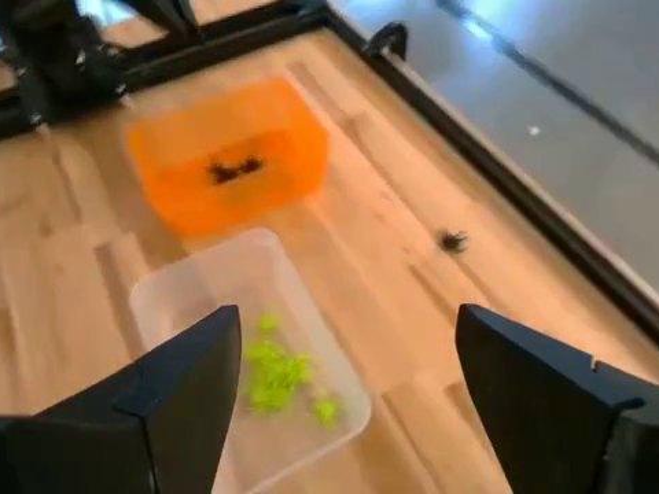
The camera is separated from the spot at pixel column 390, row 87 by 589 mm.
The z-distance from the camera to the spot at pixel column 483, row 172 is 499 mm.
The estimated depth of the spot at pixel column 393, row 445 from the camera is 352 mm.
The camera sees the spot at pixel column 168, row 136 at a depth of 487 mm.
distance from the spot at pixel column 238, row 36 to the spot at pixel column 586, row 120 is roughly 1662 mm
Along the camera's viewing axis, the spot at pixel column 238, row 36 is 631 mm out.
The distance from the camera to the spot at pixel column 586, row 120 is 1807 mm.
